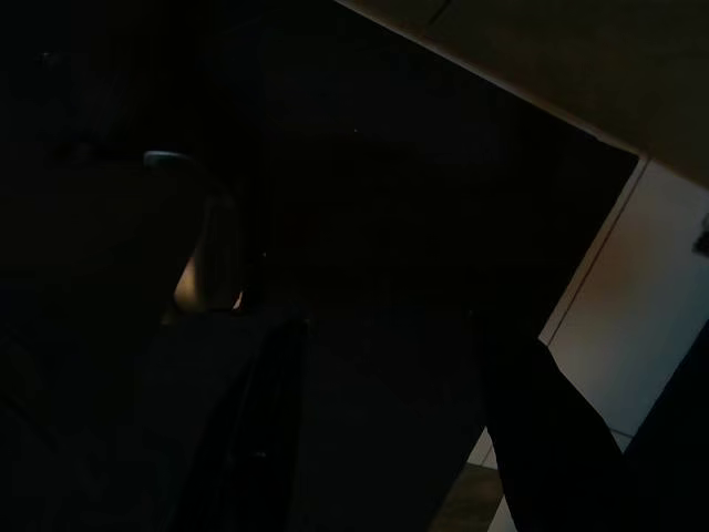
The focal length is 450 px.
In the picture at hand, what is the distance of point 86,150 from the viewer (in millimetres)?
561

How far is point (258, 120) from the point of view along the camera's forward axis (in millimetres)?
588

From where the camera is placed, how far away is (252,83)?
0.576 metres

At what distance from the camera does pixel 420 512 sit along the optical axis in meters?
0.779

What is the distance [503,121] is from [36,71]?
0.606 m

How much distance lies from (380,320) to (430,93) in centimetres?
32.8

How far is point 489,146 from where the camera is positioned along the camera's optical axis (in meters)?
0.632

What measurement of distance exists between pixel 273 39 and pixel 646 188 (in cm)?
58.1

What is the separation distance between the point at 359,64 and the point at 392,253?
0.258 metres

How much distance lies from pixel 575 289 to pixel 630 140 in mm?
234

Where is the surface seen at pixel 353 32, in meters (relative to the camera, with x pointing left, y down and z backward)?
(0.005, -0.288, -0.570)

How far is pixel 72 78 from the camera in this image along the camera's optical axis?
1.831 feet

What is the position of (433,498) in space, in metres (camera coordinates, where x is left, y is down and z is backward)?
(-0.131, 0.413, -0.775)

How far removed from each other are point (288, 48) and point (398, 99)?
0.155m

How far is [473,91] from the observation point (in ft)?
2.012

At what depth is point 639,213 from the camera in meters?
0.688

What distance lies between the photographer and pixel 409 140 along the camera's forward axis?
0.613 m

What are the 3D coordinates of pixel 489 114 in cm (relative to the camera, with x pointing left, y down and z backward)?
(-18.2, -20.0, -62.1)
